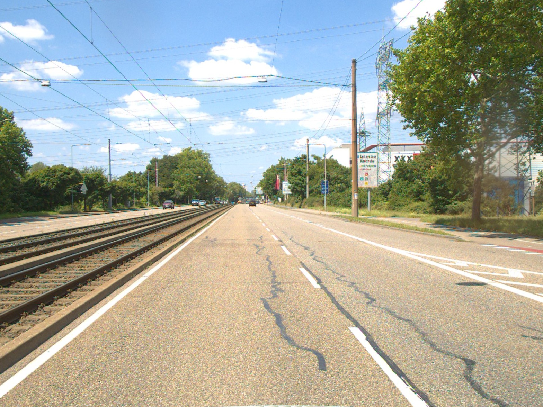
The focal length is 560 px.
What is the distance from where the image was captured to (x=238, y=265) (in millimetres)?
12987

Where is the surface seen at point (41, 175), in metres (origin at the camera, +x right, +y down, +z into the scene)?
(-27.83, -3.15, 67.13)

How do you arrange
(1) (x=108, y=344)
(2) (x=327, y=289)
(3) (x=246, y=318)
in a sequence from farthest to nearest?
(2) (x=327, y=289), (3) (x=246, y=318), (1) (x=108, y=344)

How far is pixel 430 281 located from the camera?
1070 centimetres

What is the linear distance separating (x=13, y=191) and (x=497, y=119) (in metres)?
51.8

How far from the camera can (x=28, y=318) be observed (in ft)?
25.9

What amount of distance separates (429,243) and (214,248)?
7704mm

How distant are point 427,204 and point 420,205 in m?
1.89

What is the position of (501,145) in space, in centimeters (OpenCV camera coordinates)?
(1287, -307, 3139)

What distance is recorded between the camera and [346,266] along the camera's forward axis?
1313 cm

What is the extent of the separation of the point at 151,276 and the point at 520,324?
6797 millimetres

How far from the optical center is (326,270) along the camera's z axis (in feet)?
41.0

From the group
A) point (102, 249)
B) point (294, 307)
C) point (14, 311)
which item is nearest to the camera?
point (294, 307)

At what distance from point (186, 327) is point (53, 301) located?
350 centimetres

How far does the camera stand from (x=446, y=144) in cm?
2904

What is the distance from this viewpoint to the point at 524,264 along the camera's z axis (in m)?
13.6

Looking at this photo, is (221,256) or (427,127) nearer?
(221,256)

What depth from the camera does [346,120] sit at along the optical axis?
144 ft

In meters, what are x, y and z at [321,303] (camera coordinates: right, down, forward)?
(0.76, 1.43, 8.46)

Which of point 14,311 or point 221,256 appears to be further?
point 221,256

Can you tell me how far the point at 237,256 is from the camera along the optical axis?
15108mm

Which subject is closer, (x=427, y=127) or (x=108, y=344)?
(x=108, y=344)

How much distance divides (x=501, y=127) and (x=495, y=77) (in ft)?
24.2
